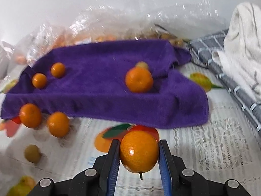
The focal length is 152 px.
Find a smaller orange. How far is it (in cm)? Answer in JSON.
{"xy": [139, 151], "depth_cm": 10.3}
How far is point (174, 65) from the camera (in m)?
0.287
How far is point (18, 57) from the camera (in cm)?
40.2
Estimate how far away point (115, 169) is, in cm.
8.9
